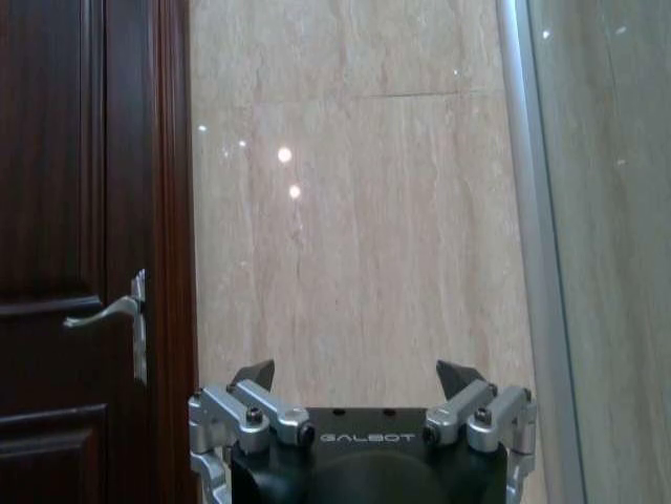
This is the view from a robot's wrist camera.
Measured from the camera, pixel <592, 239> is 53.0 centimetres away.
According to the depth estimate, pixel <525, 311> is 53.5 centimetres from the camera.
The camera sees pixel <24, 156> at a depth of 60.6 centimetres.
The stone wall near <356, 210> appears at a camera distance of 53.3 centimetres.
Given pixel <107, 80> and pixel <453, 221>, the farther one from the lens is pixel <107, 80>.
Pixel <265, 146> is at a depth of 53.4 centimetres.
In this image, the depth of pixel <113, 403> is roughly 57.7 centimetres.
